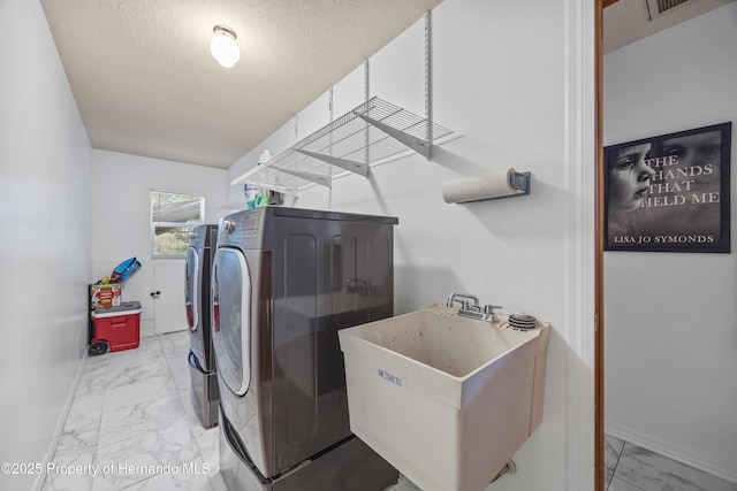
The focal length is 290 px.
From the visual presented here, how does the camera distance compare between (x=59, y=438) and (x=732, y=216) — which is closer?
(x=732, y=216)

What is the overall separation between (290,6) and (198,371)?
2427 mm

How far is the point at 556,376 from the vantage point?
1.12m

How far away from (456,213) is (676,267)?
142 cm

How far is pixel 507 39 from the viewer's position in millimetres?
1291

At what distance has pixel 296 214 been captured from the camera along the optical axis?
3.78ft

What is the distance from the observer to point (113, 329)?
11.6ft

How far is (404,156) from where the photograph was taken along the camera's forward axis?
1762mm

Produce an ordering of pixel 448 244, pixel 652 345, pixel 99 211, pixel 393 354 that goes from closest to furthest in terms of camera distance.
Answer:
pixel 393 354, pixel 448 244, pixel 652 345, pixel 99 211

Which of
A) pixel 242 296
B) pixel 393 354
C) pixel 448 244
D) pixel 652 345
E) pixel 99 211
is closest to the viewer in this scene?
pixel 393 354

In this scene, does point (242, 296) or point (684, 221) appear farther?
point (684, 221)

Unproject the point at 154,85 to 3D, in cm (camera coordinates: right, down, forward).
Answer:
(-171, -128, 234)

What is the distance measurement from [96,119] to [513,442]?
4334mm

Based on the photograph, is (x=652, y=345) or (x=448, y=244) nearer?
(x=448, y=244)

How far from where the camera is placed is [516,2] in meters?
1.26

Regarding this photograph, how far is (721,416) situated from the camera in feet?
5.16

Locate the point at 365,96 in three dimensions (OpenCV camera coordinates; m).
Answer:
(-0.02, -1.05, 2.05)

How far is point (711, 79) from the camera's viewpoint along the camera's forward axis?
62.6 inches

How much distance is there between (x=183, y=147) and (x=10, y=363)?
131 inches

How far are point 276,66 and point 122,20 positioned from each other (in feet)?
2.82

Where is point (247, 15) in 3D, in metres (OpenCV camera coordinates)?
(-0.68, -1.28, 1.63)

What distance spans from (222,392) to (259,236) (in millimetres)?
887

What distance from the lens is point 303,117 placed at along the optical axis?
274 centimetres
